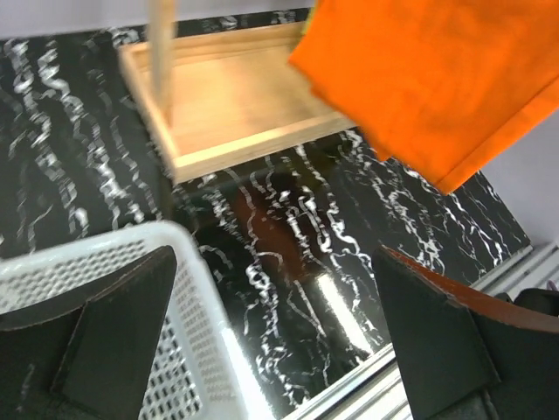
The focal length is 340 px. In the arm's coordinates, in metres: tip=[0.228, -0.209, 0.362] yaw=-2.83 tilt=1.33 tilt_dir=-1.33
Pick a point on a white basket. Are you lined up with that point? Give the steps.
White basket: at (193, 384)
Where the gripper would land, going straight down: (211, 327)
Offset right in the image ≈ -0.006 m
Offset up in the image ≈ -0.058 m
Image right, in the arm's axes = (cos(yaw), sin(yaw)) = (cos(-2.83), sin(-2.83)) = (-0.952, -0.307)
Image up, in the arm's axes = (-sin(yaw), cos(yaw)) = (0.307, -0.952)
Move = offset right × image right + offset up × image up = -0.006 × (-0.952, -0.307) + (-0.058) × (0.307, -0.952) = (-0.012, 0.057) m
Target = tip + move = (0.228, -0.209) + (-0.012, 0.057) = (0.216, -0.152) m
Length of the move = √((-0.012)² + 0.057²) = 0.058 m
Lined up (within 0.02 m)? 0.058 ≥ 0.02, so no
